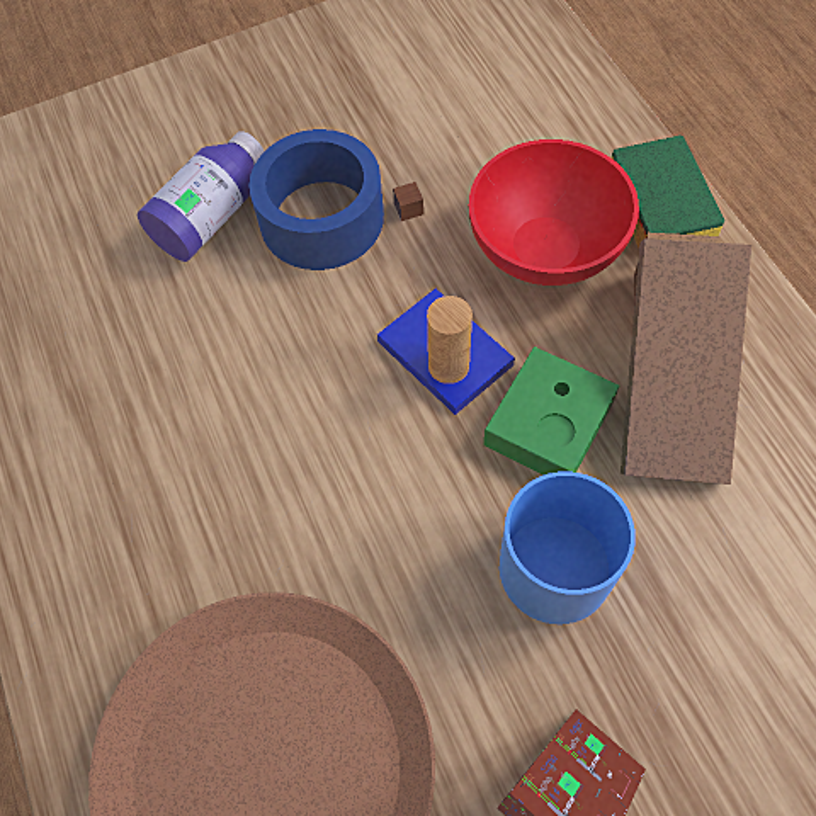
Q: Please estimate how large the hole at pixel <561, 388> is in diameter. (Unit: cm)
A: 1.1
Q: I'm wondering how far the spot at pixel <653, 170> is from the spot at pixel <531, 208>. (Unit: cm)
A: 9.7
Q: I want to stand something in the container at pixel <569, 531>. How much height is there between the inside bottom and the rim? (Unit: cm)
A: 7.2
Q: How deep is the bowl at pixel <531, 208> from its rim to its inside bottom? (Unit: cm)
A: 4.9
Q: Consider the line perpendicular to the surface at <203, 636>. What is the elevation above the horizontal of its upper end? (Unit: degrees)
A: 49
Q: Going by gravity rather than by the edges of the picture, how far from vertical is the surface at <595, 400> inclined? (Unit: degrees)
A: 90
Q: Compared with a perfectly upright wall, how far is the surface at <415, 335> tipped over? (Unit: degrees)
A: 90
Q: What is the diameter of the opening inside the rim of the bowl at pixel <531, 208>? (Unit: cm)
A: 11.6
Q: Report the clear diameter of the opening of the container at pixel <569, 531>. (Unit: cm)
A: 7.0
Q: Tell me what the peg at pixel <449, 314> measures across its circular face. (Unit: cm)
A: 3.0
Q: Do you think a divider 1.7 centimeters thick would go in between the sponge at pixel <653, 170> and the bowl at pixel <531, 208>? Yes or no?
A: no
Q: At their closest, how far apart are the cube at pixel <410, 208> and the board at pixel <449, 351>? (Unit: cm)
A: 7.7
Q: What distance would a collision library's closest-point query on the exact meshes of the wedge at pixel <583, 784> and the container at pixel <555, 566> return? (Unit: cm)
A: 5.2
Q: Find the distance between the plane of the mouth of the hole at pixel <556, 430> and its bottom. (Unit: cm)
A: 0.3
